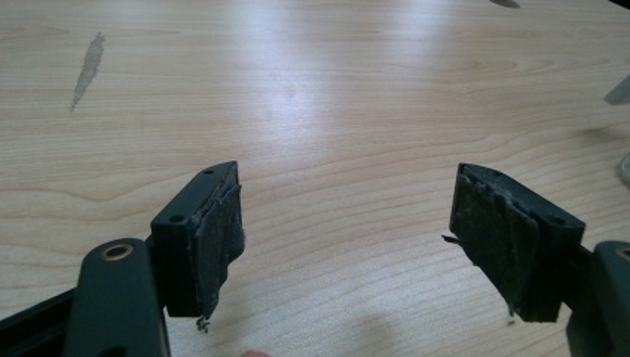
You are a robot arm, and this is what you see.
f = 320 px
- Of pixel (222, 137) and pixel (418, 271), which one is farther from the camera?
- In this photo, of pixel (418, 271) and pixel (222, 137), the more distant one is pixel (222, 137).
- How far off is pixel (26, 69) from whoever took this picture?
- The distance between the lens and pixel (26, 69) is 18.6 cm.
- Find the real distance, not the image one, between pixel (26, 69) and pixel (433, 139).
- The distance separating pixel (26, 69) and pixel (433, 139) is roughly 24.4 cm.
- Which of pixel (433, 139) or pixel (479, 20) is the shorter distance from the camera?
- Comparing pixel (433, 139) and pixel (479, 20), the smaller distance from the camera belongs to pixel (433, 139).
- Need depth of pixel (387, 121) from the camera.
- The range from the camera to pixel (387, 121) is 20.4 cm.
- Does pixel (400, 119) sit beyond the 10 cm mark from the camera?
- yep
